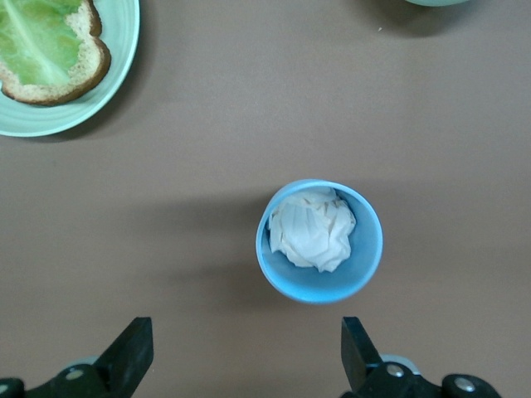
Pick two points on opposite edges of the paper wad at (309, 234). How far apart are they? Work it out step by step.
Actual size ≈ 6.4 cm
Edge pixels: (304, 267), (317, 187)
Apparent size = √((317 − 304)² + (267 − 187)²) = 81 px
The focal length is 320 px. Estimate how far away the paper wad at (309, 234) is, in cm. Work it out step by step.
Distance from the camera = focal length × actual size / apparent size = 320 × 6.4 / 81 = 25.3 cm
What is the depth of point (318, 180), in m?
0.295
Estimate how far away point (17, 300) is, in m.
0.310
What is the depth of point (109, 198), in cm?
29.5
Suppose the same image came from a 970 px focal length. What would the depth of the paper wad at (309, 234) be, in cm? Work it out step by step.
Distance from the camera = focal length × actual size / apparent size = 970 × 6.4 / 81 = 76.6 cm
